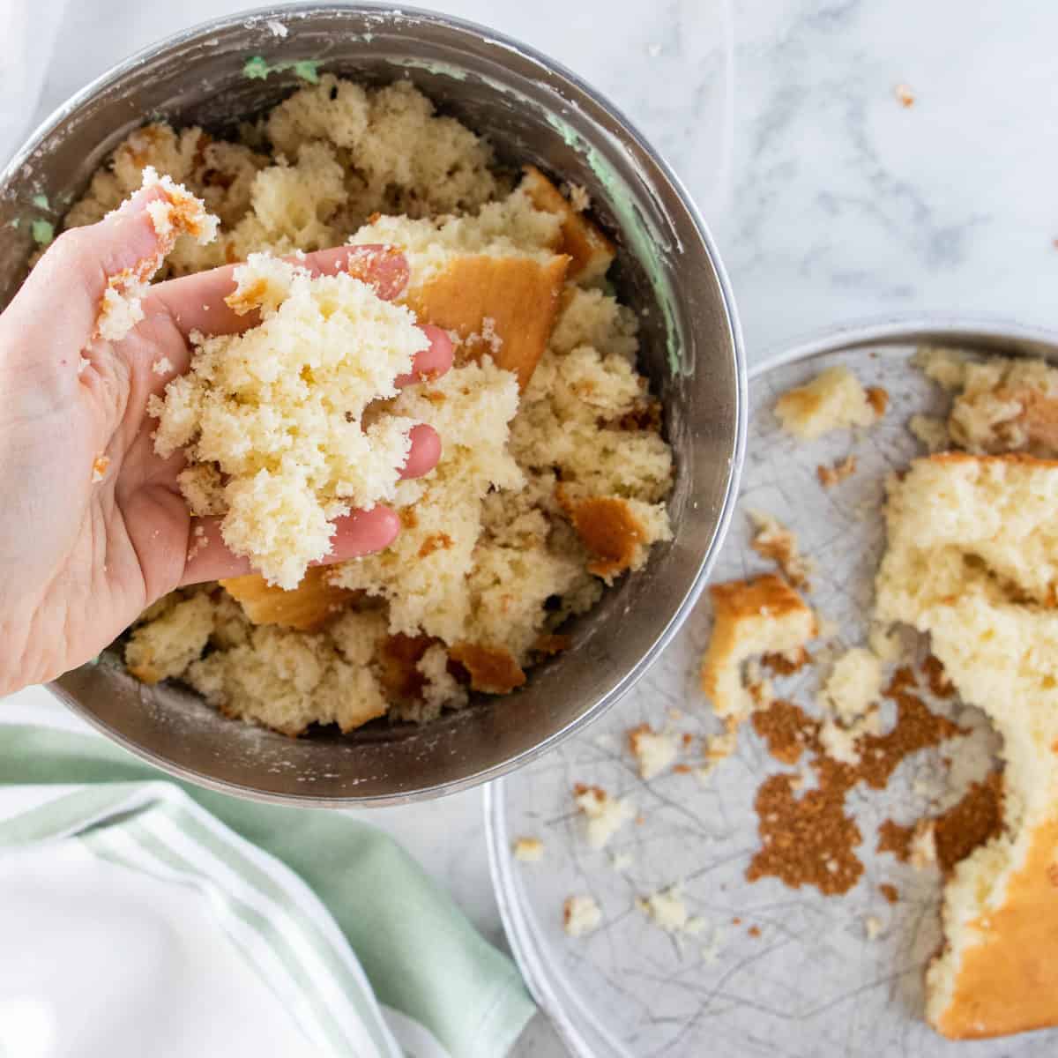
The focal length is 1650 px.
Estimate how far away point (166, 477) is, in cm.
40.3
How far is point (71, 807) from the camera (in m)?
0.475
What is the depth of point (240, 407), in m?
0.386
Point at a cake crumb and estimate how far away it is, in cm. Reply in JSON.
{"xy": [293, 413], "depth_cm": 38.3}
